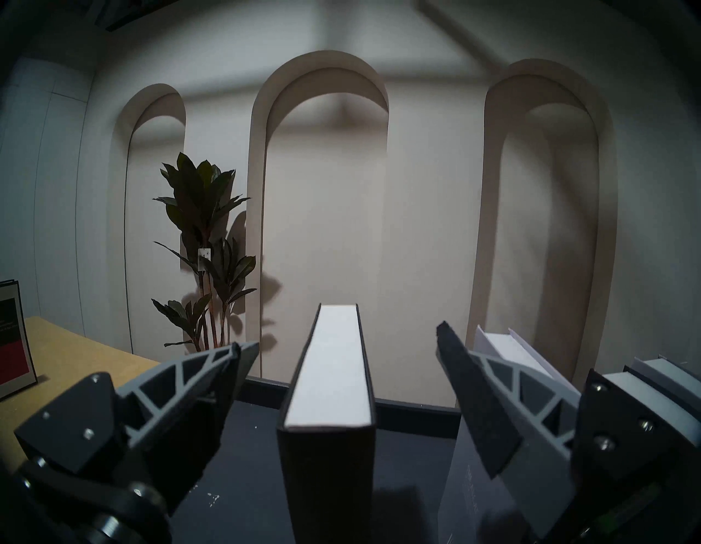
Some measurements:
closest to cam between the spot at <399, 150> and the spot at <413, 517>?
Options: the spot at <413, 517> | the spot at <399, 150>

the spot at <413, 517>

Distance of the spot at <131, 184> from the lens?
Options: 103 cm | 190 cm

190 cm

the depth at the spot at <325, 214>?
Options: 165 cm | 96 cm

165 cm

